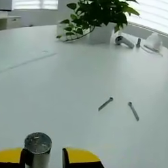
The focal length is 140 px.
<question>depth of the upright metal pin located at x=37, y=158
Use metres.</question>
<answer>0.088</answer>
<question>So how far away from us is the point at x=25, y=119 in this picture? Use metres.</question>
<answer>0.190</answer>
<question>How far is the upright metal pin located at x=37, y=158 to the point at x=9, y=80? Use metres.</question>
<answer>0.234</answer>
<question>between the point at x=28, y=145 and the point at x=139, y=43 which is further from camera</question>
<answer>point at x=139, y=43</answer>
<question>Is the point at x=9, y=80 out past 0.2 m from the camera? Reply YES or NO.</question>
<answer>YES</answer>
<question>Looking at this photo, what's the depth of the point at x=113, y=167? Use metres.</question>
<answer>0.152</answer>
